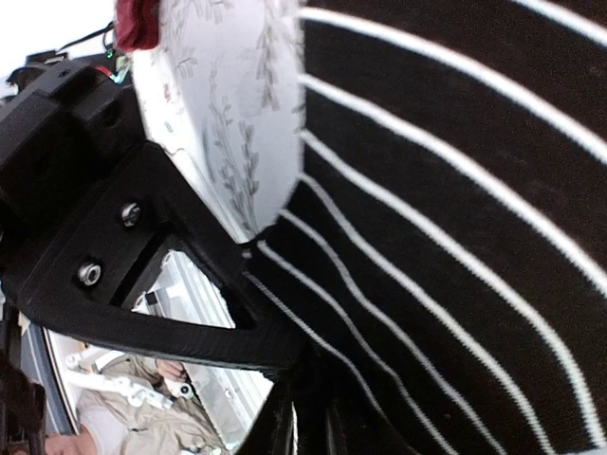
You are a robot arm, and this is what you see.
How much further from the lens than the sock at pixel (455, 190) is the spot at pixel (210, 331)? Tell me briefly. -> Approximately 30 millimeters.
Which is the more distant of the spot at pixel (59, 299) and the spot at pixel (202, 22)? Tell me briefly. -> The spot at pixel (202, 22) is further.
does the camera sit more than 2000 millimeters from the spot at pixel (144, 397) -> no
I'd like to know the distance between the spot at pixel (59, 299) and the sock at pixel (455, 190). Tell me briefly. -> Roughly 89 millimeters in a straight line.
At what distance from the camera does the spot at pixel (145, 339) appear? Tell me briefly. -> The camera is 69 millimeters from the spot at pixel (145, 339).
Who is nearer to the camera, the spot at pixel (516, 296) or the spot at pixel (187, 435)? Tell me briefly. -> It looks like the spot at pixel (516, 296) is nearer.
